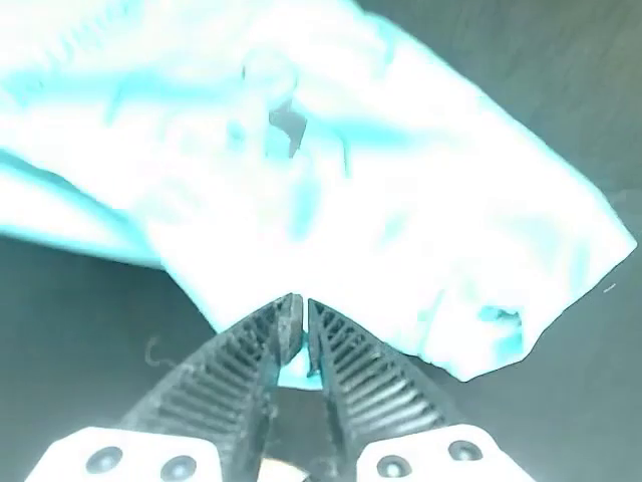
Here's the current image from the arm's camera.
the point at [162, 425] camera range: 8.4 cm
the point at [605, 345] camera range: 27.4 cm
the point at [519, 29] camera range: 24.8 cm
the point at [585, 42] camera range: 25.1 cm
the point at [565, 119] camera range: 25.6 cm
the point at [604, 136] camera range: 25.8 cm
